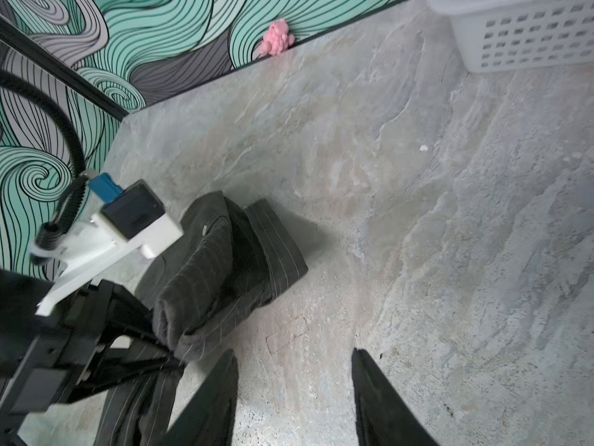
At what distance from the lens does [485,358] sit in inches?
8.10

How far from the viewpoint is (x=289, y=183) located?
354 millimetres

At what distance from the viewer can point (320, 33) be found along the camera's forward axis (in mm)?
459

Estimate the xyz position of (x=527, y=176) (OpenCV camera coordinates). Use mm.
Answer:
(211, -40, 233)

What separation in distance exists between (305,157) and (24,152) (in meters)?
0.725

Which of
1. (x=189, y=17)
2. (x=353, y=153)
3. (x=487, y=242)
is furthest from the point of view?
(x=189, y=17)

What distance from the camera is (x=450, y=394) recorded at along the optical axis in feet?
0.681

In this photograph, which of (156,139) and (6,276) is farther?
(156,139)

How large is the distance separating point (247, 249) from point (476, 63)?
1.018ft

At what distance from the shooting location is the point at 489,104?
10.60 inches

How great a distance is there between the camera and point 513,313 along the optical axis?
20.7 cm

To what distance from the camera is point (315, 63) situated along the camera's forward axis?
418mm

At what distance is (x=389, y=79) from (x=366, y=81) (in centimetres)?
3.2

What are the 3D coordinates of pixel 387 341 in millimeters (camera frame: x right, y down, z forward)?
(85, 104, 239)

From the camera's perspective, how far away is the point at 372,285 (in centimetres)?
26.1

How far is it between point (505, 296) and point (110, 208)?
0.308 metres

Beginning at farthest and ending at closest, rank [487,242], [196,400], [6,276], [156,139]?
[156,139] → [487,242] → [6,276] → [196,400]

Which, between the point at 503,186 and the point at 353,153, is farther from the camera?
the point at 353,153

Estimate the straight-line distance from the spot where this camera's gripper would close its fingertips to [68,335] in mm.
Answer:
145

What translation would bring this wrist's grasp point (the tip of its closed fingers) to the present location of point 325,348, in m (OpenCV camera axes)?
(0.033, 0.072, 0.166)

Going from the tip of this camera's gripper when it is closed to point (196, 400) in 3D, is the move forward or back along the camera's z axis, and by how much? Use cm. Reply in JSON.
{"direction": "back", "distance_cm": 2.5}

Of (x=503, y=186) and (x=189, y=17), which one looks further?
(x=189, y=17)

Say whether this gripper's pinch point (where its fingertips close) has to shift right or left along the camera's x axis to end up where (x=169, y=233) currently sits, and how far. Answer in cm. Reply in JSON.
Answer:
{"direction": "left", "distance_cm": 9.1}

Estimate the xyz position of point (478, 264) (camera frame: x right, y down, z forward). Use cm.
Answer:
(16.2, 3.4, 22.8)

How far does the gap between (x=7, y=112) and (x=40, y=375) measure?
0.759 metres

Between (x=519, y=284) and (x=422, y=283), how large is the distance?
7.1cm

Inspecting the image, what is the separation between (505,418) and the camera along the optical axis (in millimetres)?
190
